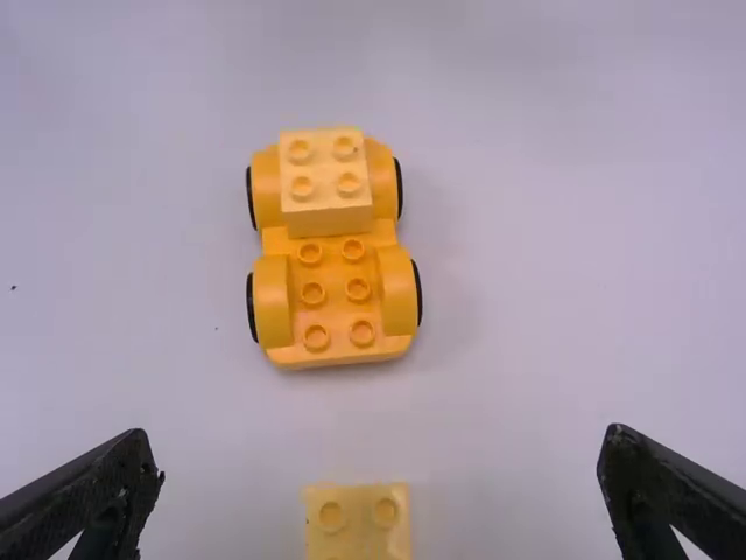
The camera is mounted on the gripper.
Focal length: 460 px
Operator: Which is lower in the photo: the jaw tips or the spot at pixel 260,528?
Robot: In the photo, the spot at pixel 260,528 appears lower than the jaw tips.
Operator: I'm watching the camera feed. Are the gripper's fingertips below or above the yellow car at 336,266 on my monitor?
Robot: The gripper's fingertips appear below the yellow car at 336,266 in the 2D image.
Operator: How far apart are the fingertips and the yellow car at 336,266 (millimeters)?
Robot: The fingertips are 87 millimeters from the yellow car at 336,266.
